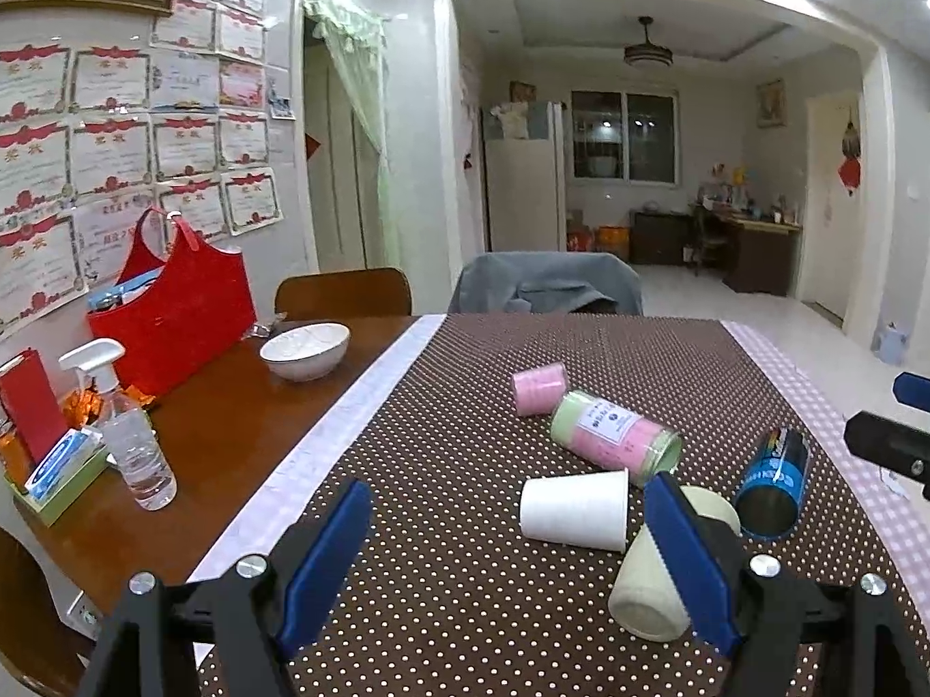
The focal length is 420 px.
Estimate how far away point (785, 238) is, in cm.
322.8
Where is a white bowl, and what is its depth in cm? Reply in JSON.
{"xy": [298, 364], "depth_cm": 62.3}
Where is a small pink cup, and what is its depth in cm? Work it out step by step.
Pixel: (541, 389)
Opposite edges: (515, 397), (568, 384)
Size in pixels = sqrt((568 - 515)^2 + (397 - 384)^2) = 55 px
True size ≈ 6.7 cm
Distance from the camera = focal length * true size / size in pixels = 420 * 6.7 / 55 = 51.2 cm
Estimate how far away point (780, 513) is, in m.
0.301
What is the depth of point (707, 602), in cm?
7.0
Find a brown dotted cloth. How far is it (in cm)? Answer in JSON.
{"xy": [469, 665], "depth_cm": 24.0}
